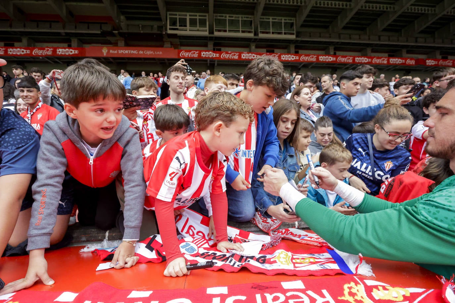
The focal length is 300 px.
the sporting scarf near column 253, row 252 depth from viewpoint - 124.8 cm.
